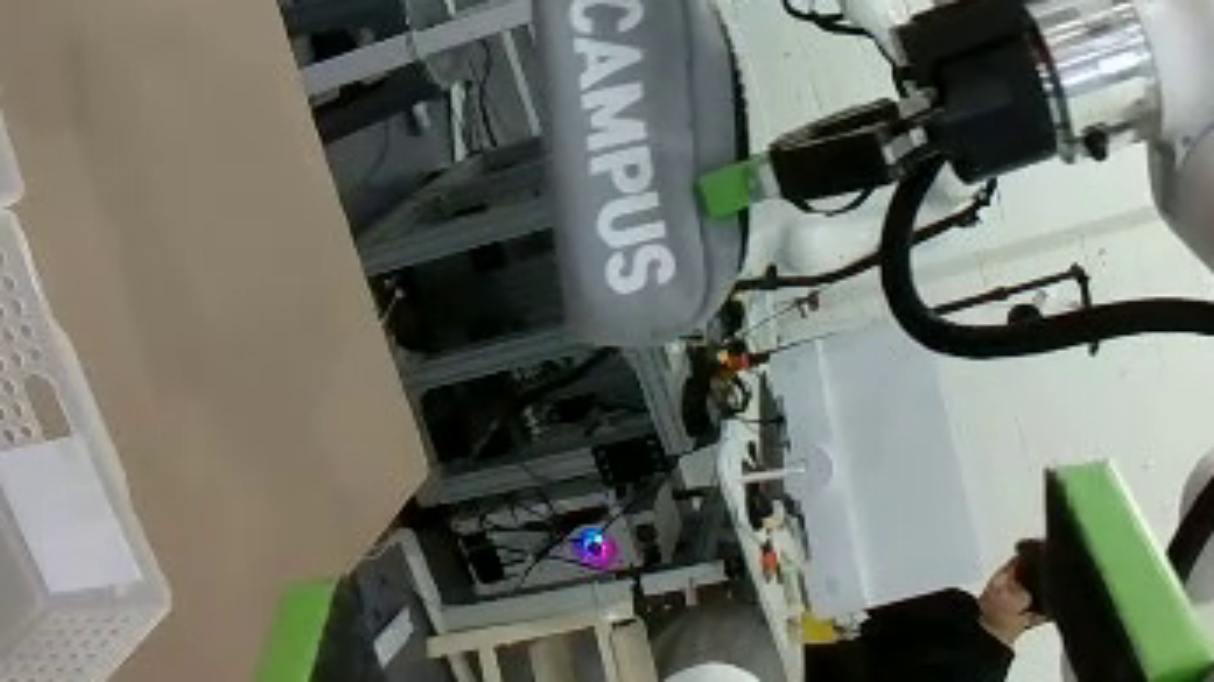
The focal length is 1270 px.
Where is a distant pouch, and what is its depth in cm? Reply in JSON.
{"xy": [620, 183], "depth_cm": 61.2}
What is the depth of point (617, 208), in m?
0.614
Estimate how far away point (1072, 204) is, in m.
4.127
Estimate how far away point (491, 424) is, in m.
2.780
